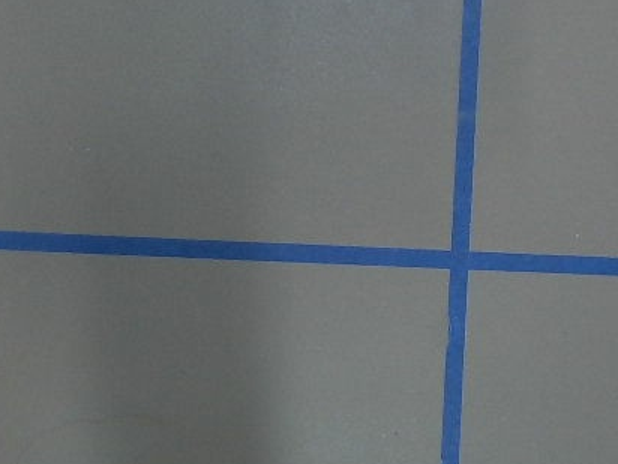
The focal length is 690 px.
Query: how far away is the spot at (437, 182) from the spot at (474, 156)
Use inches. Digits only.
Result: 1.0
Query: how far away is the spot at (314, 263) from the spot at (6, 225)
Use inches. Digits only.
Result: 6.4
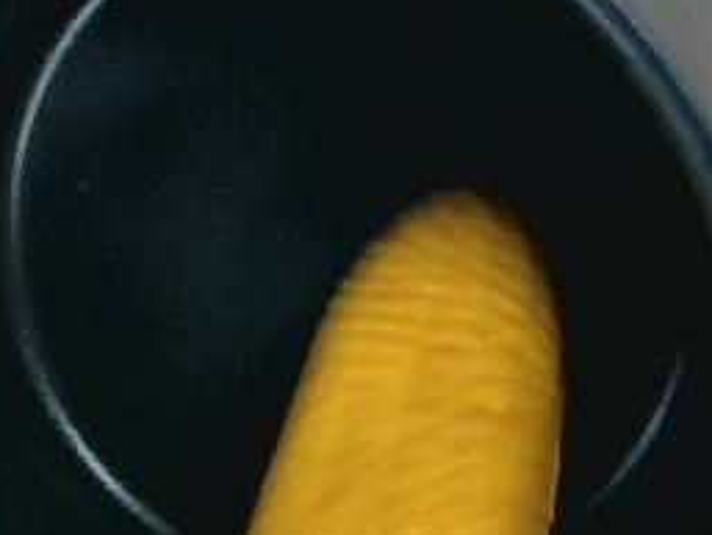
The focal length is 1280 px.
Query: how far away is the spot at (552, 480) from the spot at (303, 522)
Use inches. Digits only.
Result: 1.7
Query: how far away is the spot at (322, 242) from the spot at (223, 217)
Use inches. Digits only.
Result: 0.9
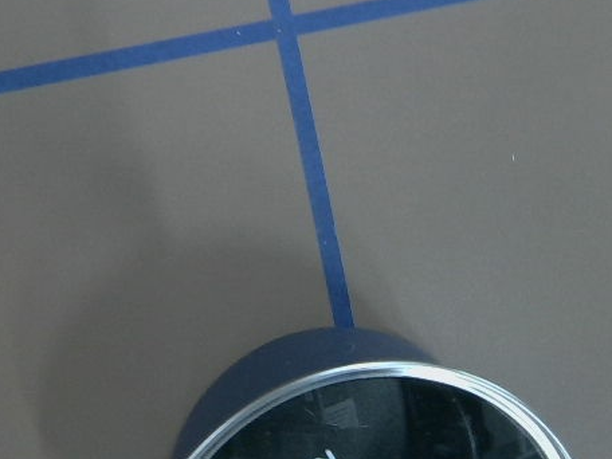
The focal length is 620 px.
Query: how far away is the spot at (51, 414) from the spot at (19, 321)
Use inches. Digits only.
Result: 1.9
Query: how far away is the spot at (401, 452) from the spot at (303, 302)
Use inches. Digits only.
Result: 3.3
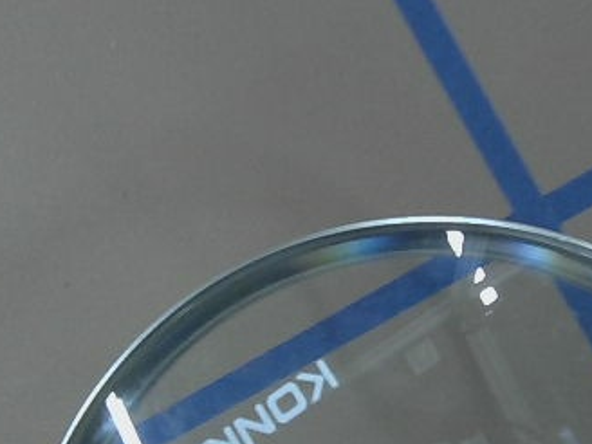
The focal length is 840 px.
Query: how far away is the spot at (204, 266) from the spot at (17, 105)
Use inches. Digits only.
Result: 3.1
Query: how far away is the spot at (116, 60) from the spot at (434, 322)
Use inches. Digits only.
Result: 5.1
